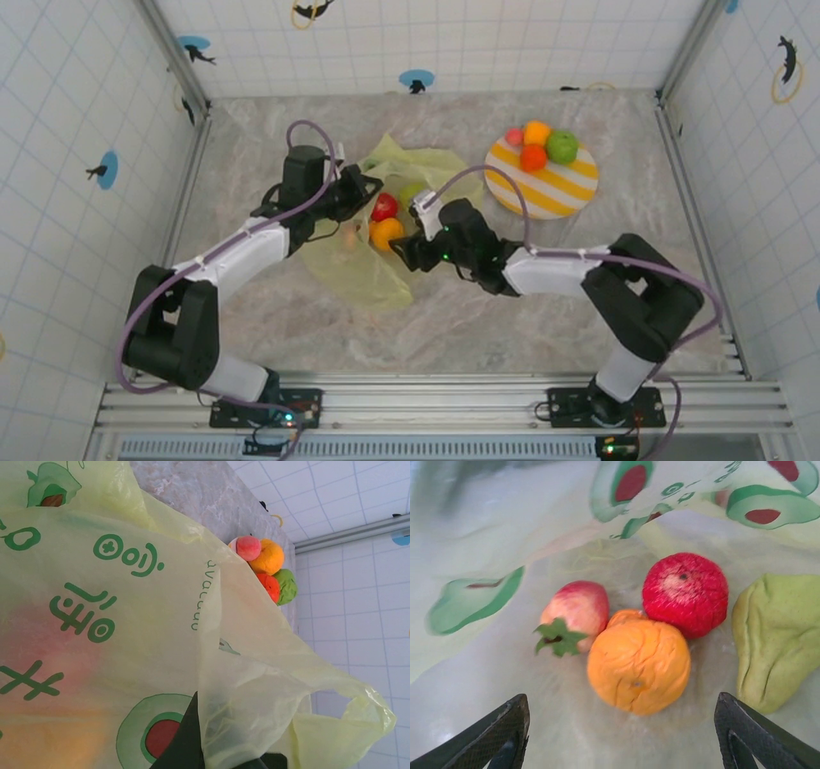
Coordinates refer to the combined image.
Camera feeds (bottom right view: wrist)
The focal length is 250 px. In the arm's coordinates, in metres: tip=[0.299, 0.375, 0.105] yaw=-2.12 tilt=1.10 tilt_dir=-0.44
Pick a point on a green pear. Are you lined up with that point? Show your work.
Green pear: pixel (775, 641)
Where the gripper would land if lowered vertically: (651, 747)
Gap right in the image ≈ 0.083 m
Gap up in the image ≈ 0.050 m
Image right, in the arm's axes = (cos(yaw), sin(yaw)) = (cos(-2.12), sin(-2.12)) = (-0.522, -0.853)
Image up, in the arm's axes = (-sin(yaw), cos(yaw)) = (0.853, -0.522)
Move = gap right × image right + gap up × image up = 0.083 × (-0.522, -0.853) + 0.050 × (0.853, -0.522) = (-0.001, -0.097) m
Target = tip + move = (0.299, 0.375) + (-0.001, -0.097) = (0.298, 0.278) m
Distance to move = √((-0.001)² + (-0.097)²) = 0.097 m
Lined up (within 0.02 m)? 0.097 ≥ 0.02, so no
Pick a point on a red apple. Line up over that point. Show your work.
Red apple: pixel (685, 594)
Where the gripper would land if lowered vertically: (651, 747)
Gap right in the image ≈ 0.034 m
Gap up in the image ≈ 0.082 m
Image right, in the arm's axes = (cos(yaw), sin(yaw)) = (cos(-2.12), sin(-2.12)) = (-0.522, -0.853)
Image up, in the arm's axes = (-sin(yaw), cos(yaw)) = (0.853, -0.522)
Move = gap right × image right + gap up × image up = 0.034 × (-0.522, -0.853) + 0.082 × (0.853, -0.522) = (0.052, -0.072) m
Target = tip + move = (0.299, 0.375) + (0.052, -0.072) = (0.351, 0.303) m
Distance to move = √(0.052² + (-0.072)²) = 0.089 m
Already lined up (within 0.02 m)? 0.089 ≥ 0.02, so no
